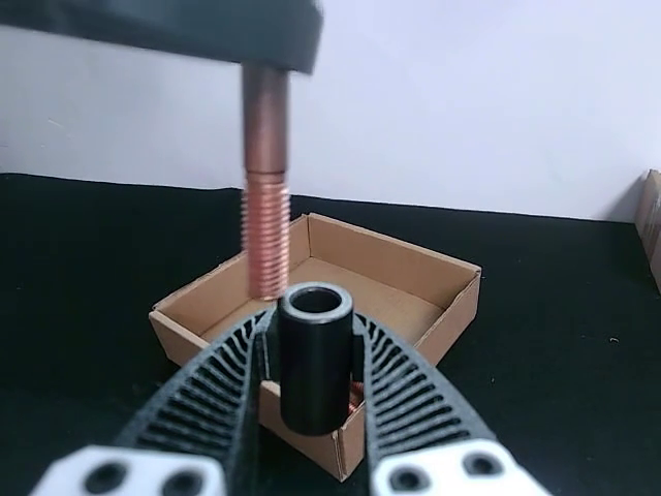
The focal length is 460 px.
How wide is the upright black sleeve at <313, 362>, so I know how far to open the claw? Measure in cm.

1.9 centimetres.

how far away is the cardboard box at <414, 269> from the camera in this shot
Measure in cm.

38.9 centimetres.

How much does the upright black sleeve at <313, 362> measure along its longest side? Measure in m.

0.042 metres.

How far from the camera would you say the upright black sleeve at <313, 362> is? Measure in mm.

115 millimetres.

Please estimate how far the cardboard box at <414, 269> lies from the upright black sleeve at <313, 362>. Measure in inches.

11.1 inches.

